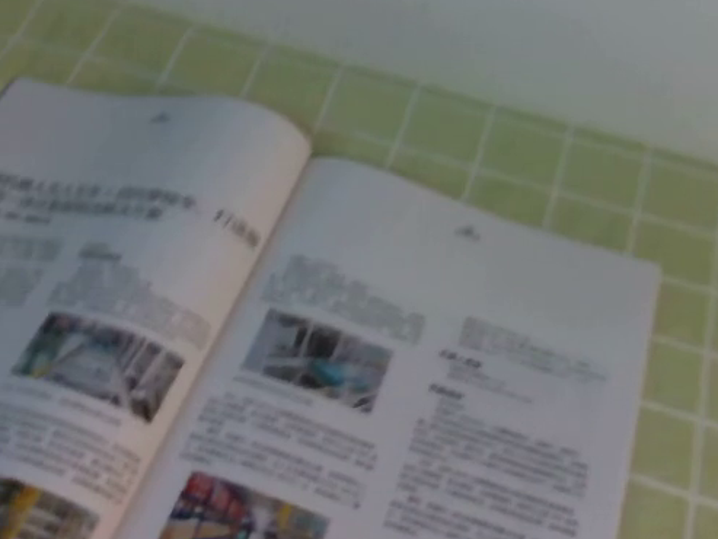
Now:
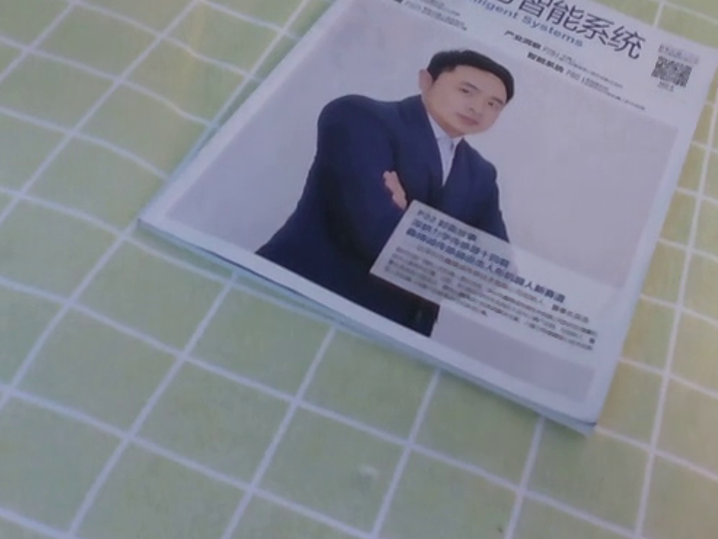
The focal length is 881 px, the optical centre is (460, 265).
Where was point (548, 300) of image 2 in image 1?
out of view
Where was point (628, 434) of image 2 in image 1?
out of view
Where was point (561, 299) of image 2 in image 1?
out of view
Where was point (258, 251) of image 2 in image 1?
out of view
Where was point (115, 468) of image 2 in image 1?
out of view
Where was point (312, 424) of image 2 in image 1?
out of view
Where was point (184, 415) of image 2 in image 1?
out of view
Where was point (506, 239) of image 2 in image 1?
out of view
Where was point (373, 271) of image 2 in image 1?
out of view
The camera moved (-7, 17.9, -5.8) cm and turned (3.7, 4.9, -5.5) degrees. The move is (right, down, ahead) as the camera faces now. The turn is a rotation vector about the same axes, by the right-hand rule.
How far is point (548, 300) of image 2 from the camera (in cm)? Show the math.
Same point in image 1: out of view, so can't triangulate
Depth: about 40.2 cm
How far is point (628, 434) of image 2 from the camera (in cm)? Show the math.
Same point in image 1: out of view, so can't triangulate
Depth: about 37.2 cm
